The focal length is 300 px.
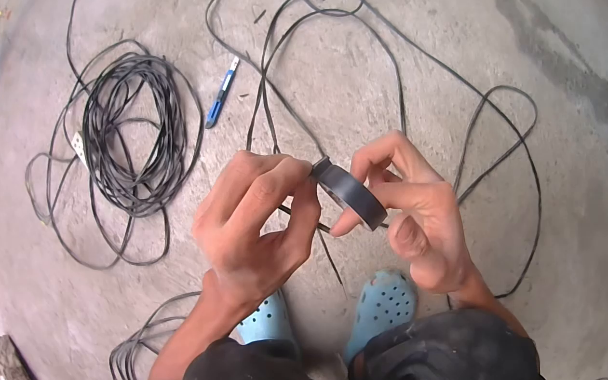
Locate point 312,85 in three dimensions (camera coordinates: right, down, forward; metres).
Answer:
(0.013, -0.204, 0.557)

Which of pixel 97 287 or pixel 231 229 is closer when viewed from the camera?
pixel 231 229

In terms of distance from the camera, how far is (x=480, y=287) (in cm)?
21.6

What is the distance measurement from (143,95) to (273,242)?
21.86 inches

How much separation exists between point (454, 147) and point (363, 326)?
0.40 m

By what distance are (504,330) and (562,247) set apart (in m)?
0.62

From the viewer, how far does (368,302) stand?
1.743 feet

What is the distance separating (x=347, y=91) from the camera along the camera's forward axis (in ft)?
1.82

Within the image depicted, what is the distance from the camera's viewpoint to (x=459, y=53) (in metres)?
0.54

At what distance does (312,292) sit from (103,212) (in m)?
0.52

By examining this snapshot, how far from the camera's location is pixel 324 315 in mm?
576

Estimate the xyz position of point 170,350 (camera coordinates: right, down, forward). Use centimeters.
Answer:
(-15.1, 17.0, 26.8)

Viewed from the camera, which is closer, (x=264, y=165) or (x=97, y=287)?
(x=264, y=165)

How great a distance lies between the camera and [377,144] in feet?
0.70

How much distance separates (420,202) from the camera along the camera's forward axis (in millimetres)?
198

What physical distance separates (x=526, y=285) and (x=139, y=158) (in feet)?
3.11

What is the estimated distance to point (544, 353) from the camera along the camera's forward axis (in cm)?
51.8

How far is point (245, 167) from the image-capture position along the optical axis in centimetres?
18.4

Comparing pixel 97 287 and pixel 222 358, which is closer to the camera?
pixel 222 358

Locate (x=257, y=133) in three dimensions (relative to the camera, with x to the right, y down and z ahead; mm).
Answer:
(-90, -111, 567)

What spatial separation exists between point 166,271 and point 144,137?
0.29 metres
